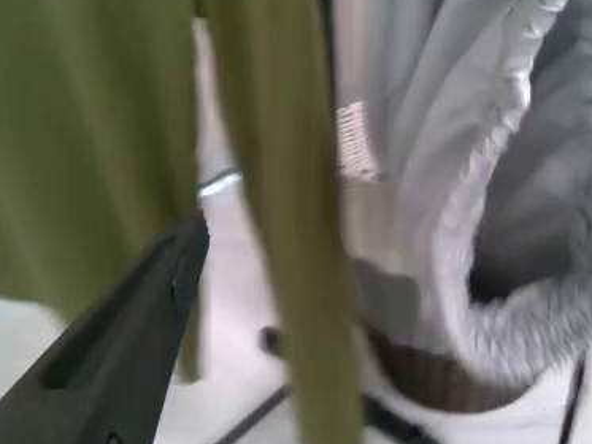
I want the depth gap: how far behind the spot at (270, 78) is the spot at (103, 221), in cm?

approximately 12.5 centimeters

Ranking the spot at (62, 107) and the spot at (15, 352) by distance from the camera, which comes out farther?

the spot at (15, 352)

Compute the depth of the spot at (369, 227) in camera coordinates. I need it in cm.

approximately 66.1 centimeters

The spot at (5, 191) is how far from the spot at (270, 78), in cm?

approximately 23.3 centimeters

Out of the spot at (211, 370) and the spot at (5, 191), which one is the farther away?

the spot at (211, 370)

